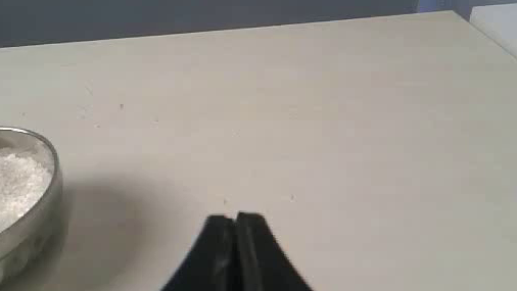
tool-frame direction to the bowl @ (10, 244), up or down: Down.
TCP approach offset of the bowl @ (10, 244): 149 mm.
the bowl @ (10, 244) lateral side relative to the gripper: Left.
